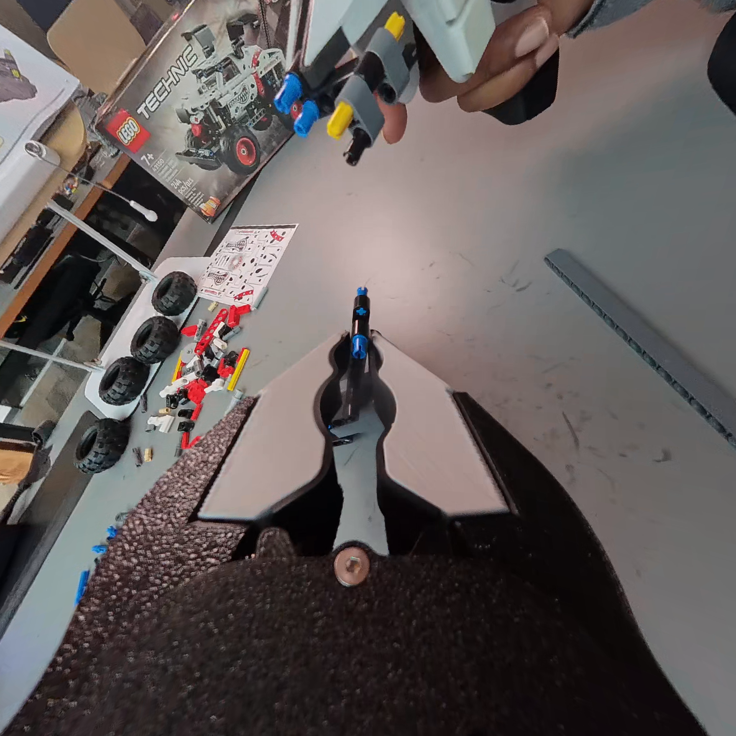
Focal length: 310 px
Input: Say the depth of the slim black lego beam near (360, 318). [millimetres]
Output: 132 millimetres, roughly.
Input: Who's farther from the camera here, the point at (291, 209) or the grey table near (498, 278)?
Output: I'd go with the point at (291, 209).
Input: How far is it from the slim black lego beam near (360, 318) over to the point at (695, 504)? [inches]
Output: Estimated: 5.8 inches.
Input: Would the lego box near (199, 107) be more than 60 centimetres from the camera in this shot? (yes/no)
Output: no
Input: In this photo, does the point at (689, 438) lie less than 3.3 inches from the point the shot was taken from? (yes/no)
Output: no
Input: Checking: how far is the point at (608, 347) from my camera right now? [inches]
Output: Depth: 5.9 inches.
